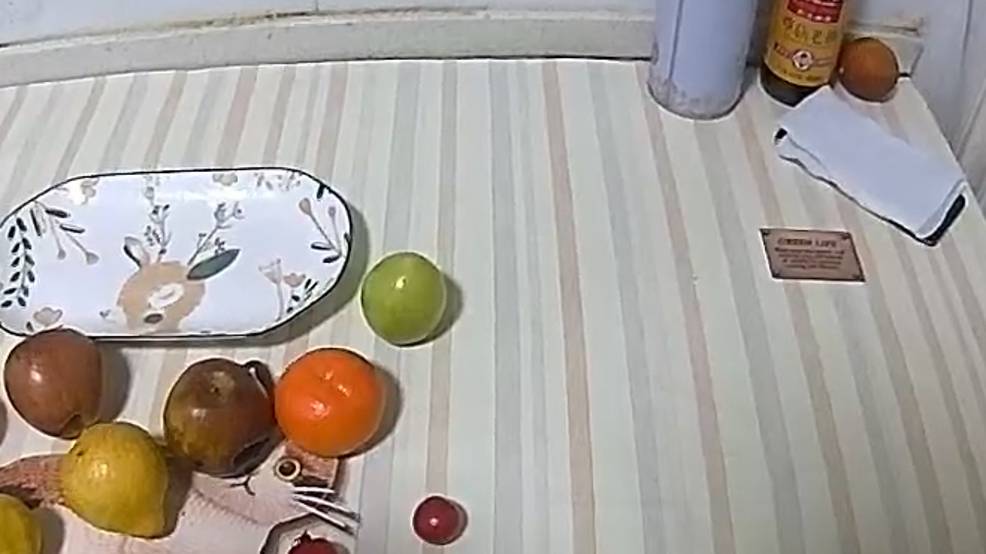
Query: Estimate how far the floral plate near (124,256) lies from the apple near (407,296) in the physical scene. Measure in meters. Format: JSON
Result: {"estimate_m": 0.231}
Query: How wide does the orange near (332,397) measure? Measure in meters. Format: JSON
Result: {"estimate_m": 0.067}
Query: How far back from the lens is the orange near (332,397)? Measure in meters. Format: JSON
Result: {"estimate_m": 0.534}
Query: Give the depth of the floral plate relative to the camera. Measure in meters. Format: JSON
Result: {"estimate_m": 0.668}
